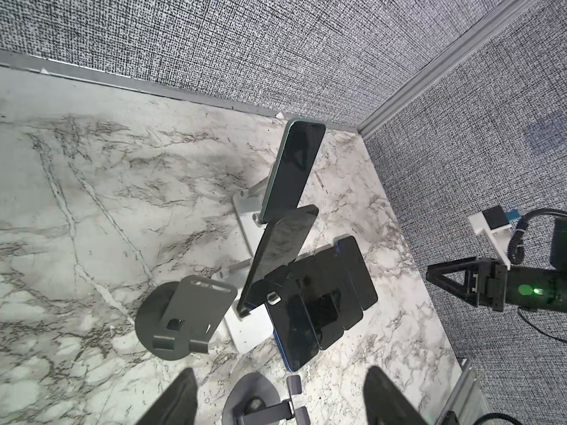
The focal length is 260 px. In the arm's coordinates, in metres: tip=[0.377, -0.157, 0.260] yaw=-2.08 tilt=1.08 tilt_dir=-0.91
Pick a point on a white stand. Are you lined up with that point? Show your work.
White stand: at (249, 330)
Spot straight below the gripper: (141, 382)
Offset right in the image ≈ 0.126 m
Offset up in the image ≈ 0.059 m
Image right, in the arm's axes = (cos(yaw), sin(yaw)) = (cos(-2.08), sin(-2.08)) = (-0.487, -0.873)
Image up, in the arm's axes = (-sin(yaw), cos(yaw)) = (0.873, -0.487)
Move = offset right · image right + offset up · image up = 0.126 · (-0.487, -0.873) + 0.059 · (0.873, -0.487) = (-0.010, -0.139) m
New position = tip + move = (0.377, -0.157) + (-0.010, -0.139) = (0.367, -0.296) m
Distance to move = √((-0.010)² + (-0.139)²) = 0.139 m
Lined up (within 0.02 m)? 0.139 ≥ 0.02, so no
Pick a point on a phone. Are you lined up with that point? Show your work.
Phone: at (303, 134)
Spot straight below the gripper: (141, 382)
Offset right in the image ≈ 0.104 m
Offset up in the image ≈ 0.262 m
Image right, in the arm's axes = (cos(yaw), sin(yaw)) = (cos(-2.08), sin(-2.08)) = (-0.487, -0.873)
Image up, in the arm's axes = (-sin(yaw), cos(yaw)) = (0.873, -0.487)
Move = offset right · image right + offset up · image up = 0.104 · (-0.487, -0.873) + 0.262 · (0.873, -0.487) = (0.178, -0.218) m
New position = tip + move = (0.377, -0.157) + (0.178, -0.218) = (0.555, -0.375) m
Distance to move = √(0.178² + (-0.218)²) = 0.281 m
Lined up (within 0.02 m)? 0.281 ≥ 0.02, so no
